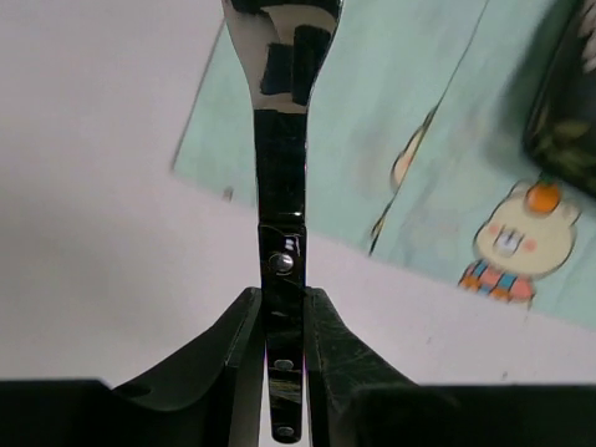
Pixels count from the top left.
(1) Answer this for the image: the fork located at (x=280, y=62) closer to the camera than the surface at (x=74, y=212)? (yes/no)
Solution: Yes
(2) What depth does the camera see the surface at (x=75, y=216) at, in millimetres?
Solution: About 272 millimetres
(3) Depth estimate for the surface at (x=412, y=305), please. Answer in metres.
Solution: About 0.321 metres
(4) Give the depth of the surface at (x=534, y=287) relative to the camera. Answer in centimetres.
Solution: About 33.2 centimetres
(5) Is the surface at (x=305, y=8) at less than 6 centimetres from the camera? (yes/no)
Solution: No
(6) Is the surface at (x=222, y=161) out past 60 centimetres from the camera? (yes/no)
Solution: No
